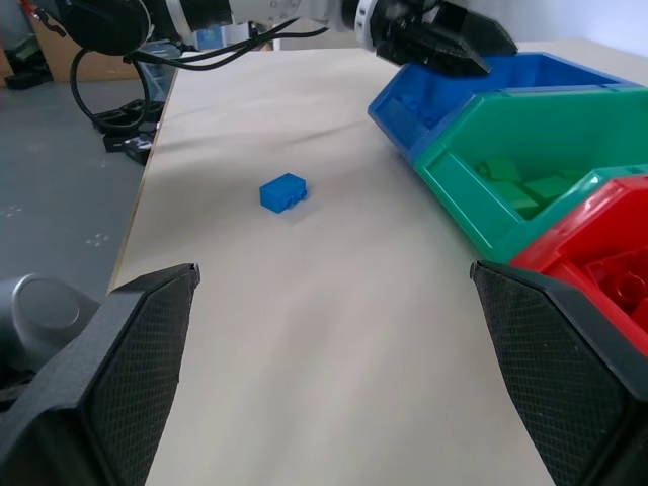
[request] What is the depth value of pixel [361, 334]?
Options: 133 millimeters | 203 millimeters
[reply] 203 millimeters
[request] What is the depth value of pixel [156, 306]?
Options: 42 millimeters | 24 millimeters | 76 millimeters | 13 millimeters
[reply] 76 millimeters
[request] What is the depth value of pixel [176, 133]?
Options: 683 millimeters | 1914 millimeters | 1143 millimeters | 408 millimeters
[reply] 408 millimeters
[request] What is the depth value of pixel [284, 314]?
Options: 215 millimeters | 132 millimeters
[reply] 215 millimeters
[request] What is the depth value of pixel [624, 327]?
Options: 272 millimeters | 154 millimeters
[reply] 154 millimeters
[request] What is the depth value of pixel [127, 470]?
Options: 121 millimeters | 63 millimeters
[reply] 63 millimeters
